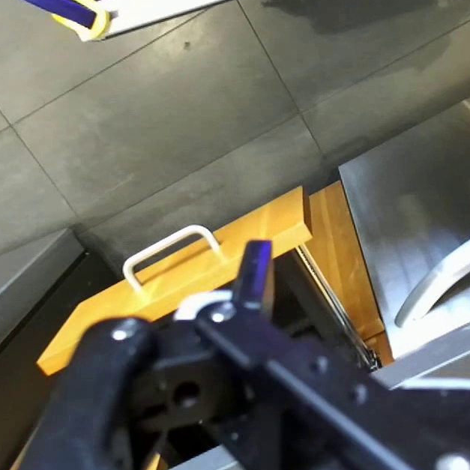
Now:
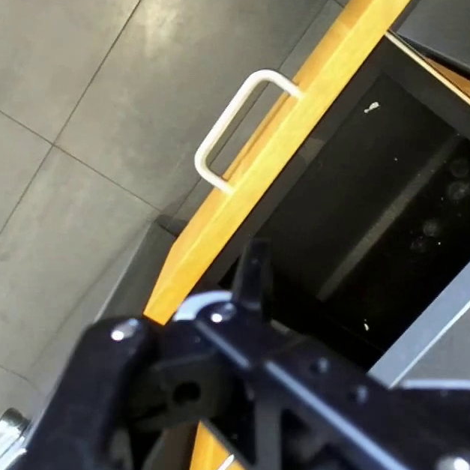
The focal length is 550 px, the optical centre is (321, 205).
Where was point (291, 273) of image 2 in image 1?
hidden
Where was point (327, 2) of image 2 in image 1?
[293, 118]
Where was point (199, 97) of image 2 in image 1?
[157, 142]
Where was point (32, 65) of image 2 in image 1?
[24, 54]
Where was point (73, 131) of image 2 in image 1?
[34, 122]
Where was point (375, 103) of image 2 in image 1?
hidden
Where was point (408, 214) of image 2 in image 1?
hidden
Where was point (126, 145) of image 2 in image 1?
[76, 152]
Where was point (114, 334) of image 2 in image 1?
on the gripper
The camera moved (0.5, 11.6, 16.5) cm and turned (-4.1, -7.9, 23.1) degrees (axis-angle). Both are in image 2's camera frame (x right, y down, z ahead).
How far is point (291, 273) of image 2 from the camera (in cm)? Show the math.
Match in image 1: hidden, so can't triangulate
Depth by eye ~ 48.1 cm
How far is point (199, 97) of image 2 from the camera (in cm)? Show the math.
Match in image 1: (157, 142)
Lens distortion: small
Corrected for the turn = (157, 142) rotated by (4.1, 7.9, -23.1) degrees = (215, 159)
Shift in y = 159 - 97 = 62 px
Pixels from centre = 159 - 205 = -46 px
Depth = (focal length * move down - pixels from centre * move ahead) / shift = (550 * 11.6 - (-46) * 16.5) / 62 = (6380 - (-759)) / 62 = 7139 / 62 = 115.1 cm
